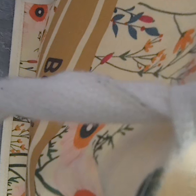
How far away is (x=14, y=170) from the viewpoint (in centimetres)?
31.0

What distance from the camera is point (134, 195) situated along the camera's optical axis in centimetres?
8.0

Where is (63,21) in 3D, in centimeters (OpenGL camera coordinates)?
(-3.1, 6.6, -22.4)

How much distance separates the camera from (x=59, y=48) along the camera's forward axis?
8.57 inches

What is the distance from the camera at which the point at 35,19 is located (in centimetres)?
32.1

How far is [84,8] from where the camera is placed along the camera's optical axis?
0.195 metres

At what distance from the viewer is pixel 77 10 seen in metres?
0.206

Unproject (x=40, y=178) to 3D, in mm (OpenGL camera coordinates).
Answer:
(-32, -43, -144)

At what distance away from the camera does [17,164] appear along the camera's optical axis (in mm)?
311

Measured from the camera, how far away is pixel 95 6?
18.3 cm

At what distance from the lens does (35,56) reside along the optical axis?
1.062ft
